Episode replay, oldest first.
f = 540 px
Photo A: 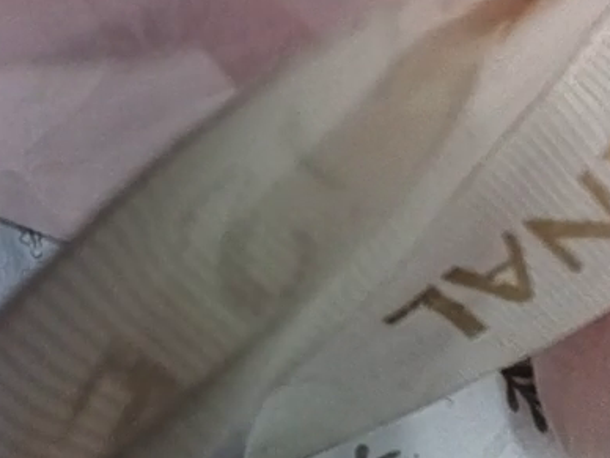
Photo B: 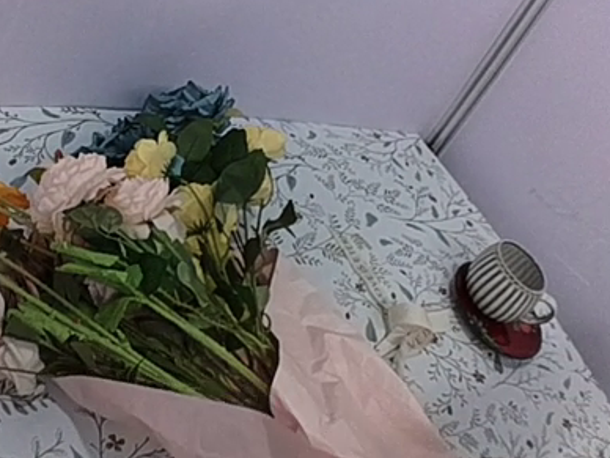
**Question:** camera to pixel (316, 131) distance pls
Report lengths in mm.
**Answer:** 804

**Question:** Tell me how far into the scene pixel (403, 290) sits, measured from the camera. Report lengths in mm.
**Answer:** 641

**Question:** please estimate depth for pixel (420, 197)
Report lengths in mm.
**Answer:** 817

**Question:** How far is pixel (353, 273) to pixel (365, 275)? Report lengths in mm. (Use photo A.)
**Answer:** 2

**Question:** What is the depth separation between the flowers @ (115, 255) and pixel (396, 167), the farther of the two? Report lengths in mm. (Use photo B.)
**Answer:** 472

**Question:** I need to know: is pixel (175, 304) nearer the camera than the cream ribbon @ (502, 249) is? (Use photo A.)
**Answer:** no

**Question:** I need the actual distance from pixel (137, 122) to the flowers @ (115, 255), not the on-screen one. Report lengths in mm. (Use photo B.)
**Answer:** 189

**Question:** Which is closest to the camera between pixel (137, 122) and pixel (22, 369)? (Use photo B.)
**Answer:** pixel (22, 369)

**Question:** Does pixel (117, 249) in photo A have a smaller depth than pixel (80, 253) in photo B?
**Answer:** yes

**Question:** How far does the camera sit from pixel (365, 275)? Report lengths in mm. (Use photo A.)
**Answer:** 68

